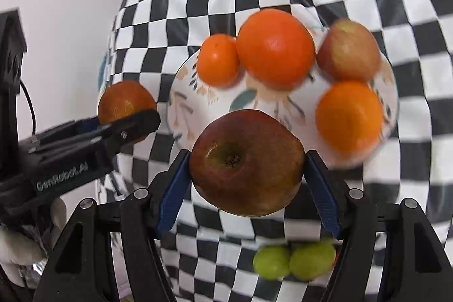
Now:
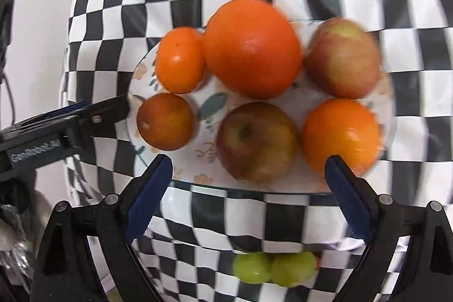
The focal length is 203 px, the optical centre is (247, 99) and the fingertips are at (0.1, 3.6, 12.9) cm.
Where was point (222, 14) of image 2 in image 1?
[250, 24]
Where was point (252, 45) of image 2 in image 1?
[274, 48]
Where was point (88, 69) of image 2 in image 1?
[134, 71]
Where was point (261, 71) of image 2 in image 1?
[282, 68]
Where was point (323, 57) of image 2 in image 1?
[331, 52]
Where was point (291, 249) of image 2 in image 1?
[311, 235]
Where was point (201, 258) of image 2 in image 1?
[223, 256]
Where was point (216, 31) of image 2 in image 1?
[246, 37]
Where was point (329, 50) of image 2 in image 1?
[335, 46]
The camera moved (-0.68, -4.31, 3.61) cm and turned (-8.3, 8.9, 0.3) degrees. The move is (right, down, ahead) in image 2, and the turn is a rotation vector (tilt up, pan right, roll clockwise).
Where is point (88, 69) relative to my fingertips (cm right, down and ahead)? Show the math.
Same point in image 1: (134, 71)
Lens distortion: too large to triangulate
Depth ≈ 22.2 cm
Right of the camera ≈ -22.6 cm
Down from the camera ≈ -4.4 cm
From the fingertips = (right, down, depth) - fingertips = (-22.6, -4.4, 22.2) - (0.1, 3.6, 12.9) = (-22.7, -8.0, 9.3) cm
Between the fingers? no
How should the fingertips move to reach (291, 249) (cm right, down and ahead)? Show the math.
Same point in image 1: (311, 235)
Lens distortion: too large to triangulate
Depth ≈ 17.7 cm
Right of the camera ≈ 4.9 cm
Down from the camera ≈ 16.8 cm
From the fingertips = (right, down, depth) - fingertips = (4.9, 16.8, 17.7) - (0.1, 3.6, 12.9) = (4.8, 13.2, 4.8) cm
Between the fingers? no
